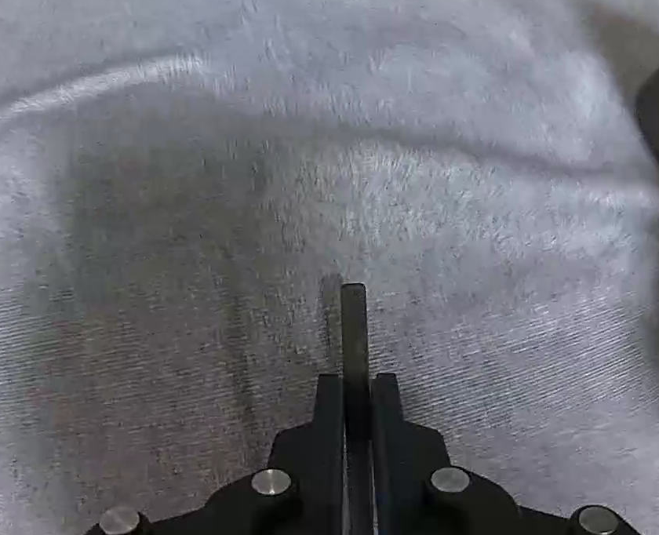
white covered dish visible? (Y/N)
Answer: N
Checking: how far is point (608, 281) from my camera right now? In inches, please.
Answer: 6.4
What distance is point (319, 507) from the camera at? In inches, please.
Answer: 3.0
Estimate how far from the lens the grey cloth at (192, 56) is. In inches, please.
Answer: 6.6
